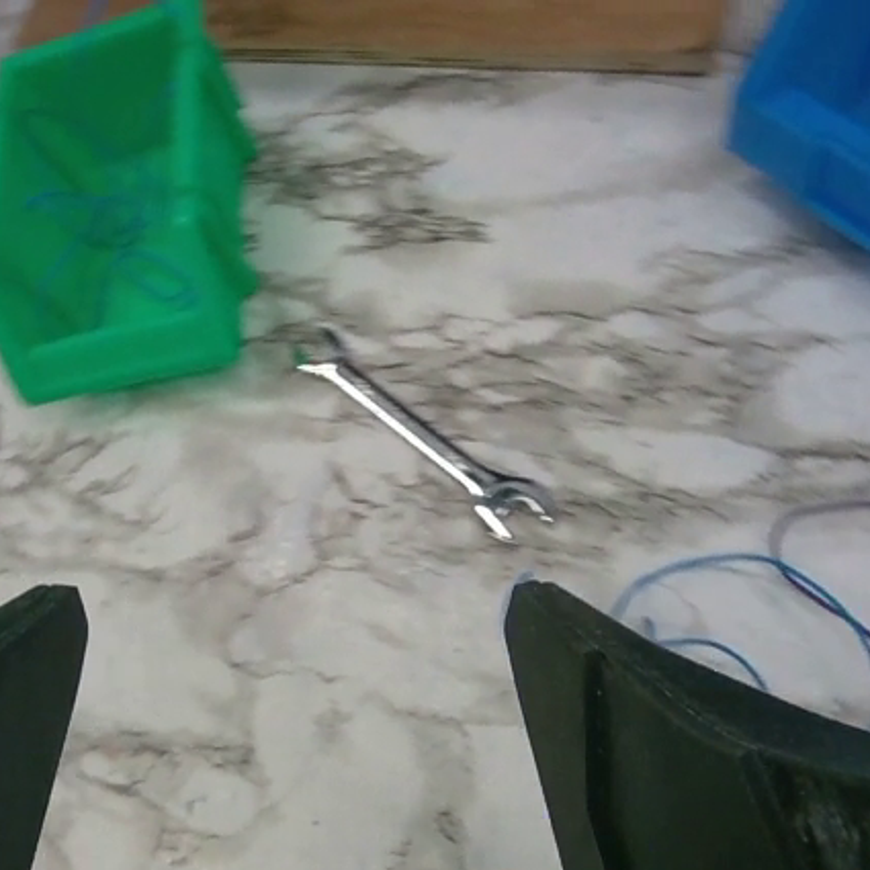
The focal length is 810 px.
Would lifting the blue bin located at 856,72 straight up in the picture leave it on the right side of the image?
yes
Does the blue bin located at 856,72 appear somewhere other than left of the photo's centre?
yes
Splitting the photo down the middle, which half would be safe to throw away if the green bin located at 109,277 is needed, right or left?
right
